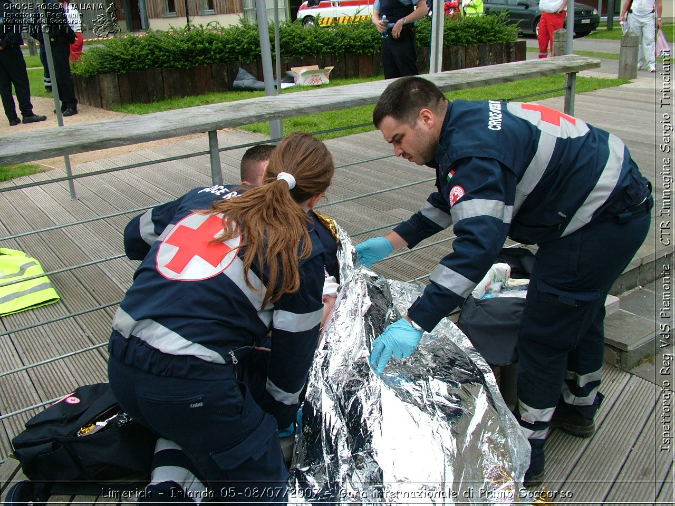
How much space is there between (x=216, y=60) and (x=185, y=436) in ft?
30.3

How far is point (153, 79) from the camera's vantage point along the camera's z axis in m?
9.25

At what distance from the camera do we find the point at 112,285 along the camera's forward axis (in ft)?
11.6

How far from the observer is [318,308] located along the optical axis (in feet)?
5.77

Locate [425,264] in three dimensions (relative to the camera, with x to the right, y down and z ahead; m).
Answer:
(0.57, 0.07, 3.71)

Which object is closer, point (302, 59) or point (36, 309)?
point (36, 309)

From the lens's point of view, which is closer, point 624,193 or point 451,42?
point 624,193

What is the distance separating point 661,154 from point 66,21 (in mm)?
7673

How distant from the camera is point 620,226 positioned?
81.6 inches

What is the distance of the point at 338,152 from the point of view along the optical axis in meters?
6.14

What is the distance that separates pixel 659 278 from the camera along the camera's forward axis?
371 centimetres

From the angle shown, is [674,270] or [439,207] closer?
[439,207]

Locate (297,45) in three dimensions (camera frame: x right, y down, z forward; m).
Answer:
(-0.73, -3.79, 10.55)

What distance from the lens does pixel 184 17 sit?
21.1 m

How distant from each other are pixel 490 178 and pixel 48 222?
150 inches

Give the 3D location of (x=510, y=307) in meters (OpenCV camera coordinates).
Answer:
(0.76, 0.24, 2.53)

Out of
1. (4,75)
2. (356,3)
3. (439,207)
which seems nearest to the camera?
(439,207)

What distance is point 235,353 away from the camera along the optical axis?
1.71 meters

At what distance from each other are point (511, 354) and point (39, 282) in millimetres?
2796

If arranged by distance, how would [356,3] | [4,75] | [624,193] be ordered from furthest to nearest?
[356,3] > [4,75] > [624,193]

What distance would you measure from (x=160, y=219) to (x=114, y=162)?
4527 mm

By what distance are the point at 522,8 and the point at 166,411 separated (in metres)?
19.2

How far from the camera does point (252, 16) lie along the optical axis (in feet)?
64.3
